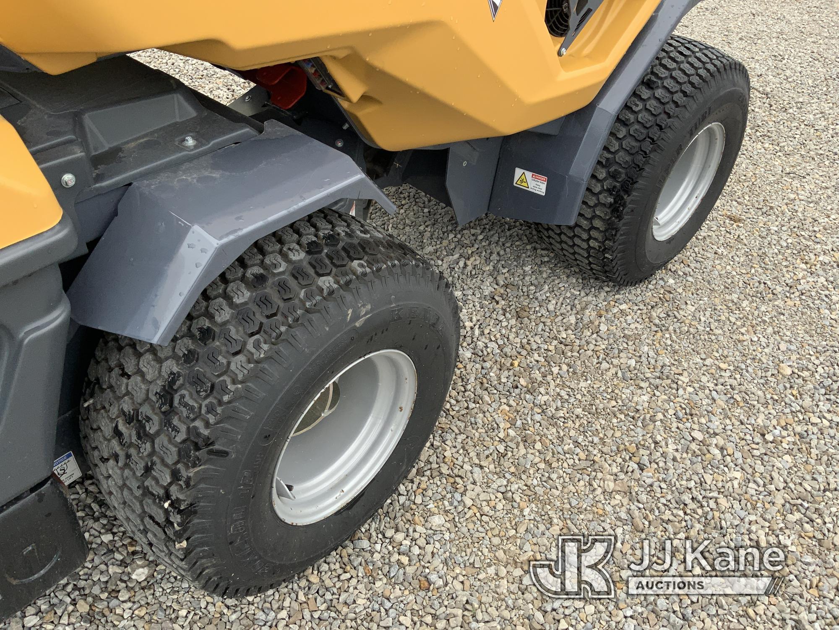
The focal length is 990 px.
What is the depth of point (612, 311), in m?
2.368
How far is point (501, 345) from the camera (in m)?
2.263
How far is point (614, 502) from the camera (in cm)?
195.3
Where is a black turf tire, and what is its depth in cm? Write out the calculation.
Position in the image: (256, 391)
Edge pixels: (131, 532), (403, 243)
Size in pixels = sqrt((403 - 131)^2 + (532 - 243)^2) = 397 px
Actual size: about 59.0 cm
Depth = focal length * actual size / size in pixels = 990 * 59.0 / 397 = 147.1 cm
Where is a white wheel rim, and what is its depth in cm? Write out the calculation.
Position in the image: (345, 437)
Edge pixels: (282, 519), (405, 354)
Size in pixels = sqrt((405 - 282)^2 + (519 - 354)^2) = 206 px
Actual size: about 36.7 cm
Depth = focal length * actual size / size in pixels = 990 * 36.7 / 206 = 176.4 cm
